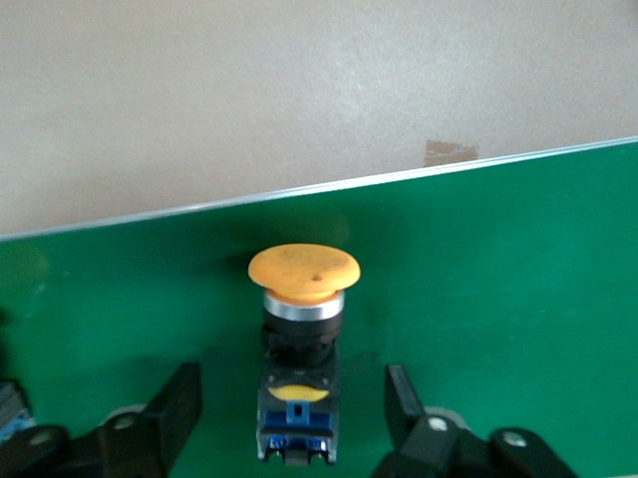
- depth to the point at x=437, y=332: 15.9 cm
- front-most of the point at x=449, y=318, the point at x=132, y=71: The point at x=449, y=318
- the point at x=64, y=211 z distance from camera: 22.3 cm
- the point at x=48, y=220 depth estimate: 22.5 cm
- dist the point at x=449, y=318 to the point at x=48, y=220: 22.7 cm
